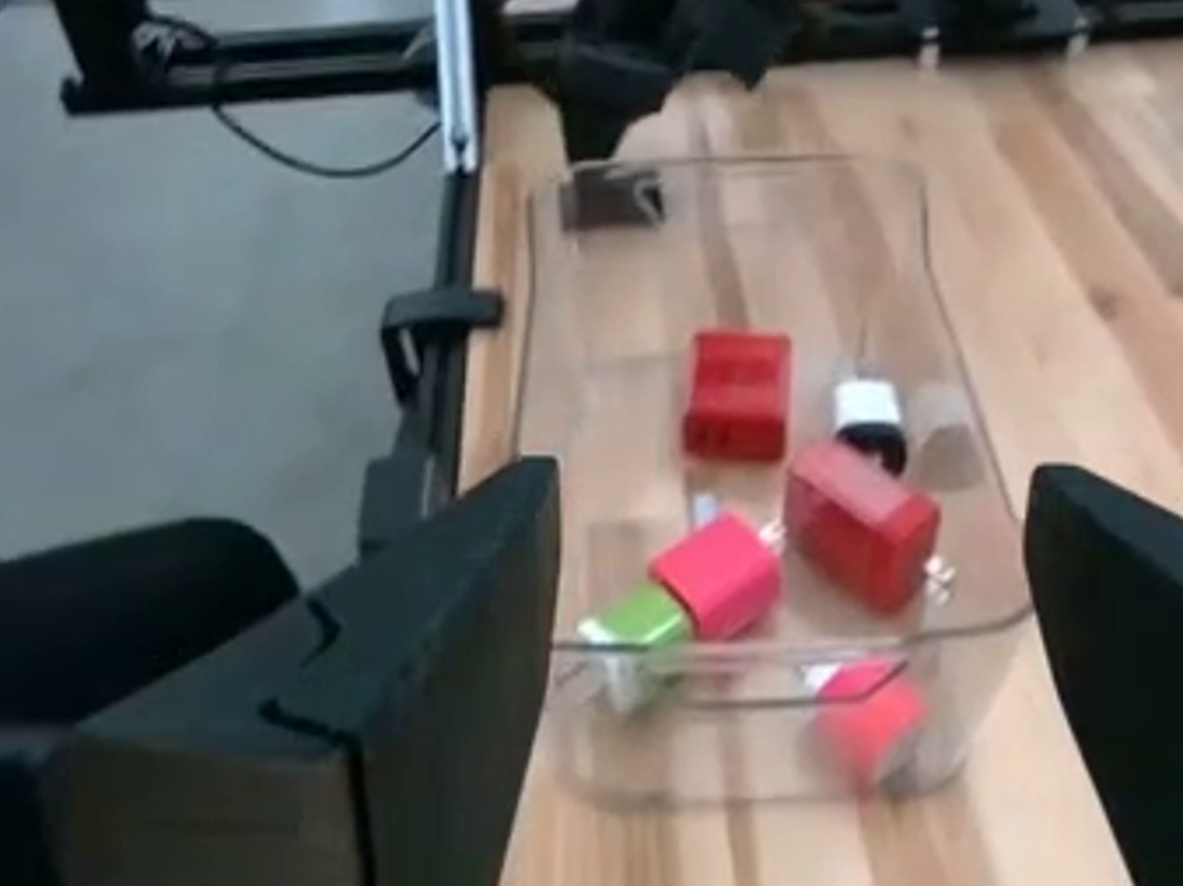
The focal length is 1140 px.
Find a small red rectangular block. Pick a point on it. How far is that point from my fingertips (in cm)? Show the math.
Where the fingertips would meet: at (800, 511), depth ≈ 10.9 cm
Small red rectangular block: at (715, 569), depth ≈ 41.6 cm
Forward = object depth − fingertip depth = 41.6 − 10.9 = 30.7 cm
Right of the fingertips ≈ -0.1 cm
Down from the fingertips ≈ 7.3 cm
Distance = √(forward² + right² + down²) = √(30.7² + (-0.1)² + 7.3²) = 31.6 cm
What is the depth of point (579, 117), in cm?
60.4
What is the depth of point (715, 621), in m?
0.411
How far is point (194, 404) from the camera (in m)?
1.818
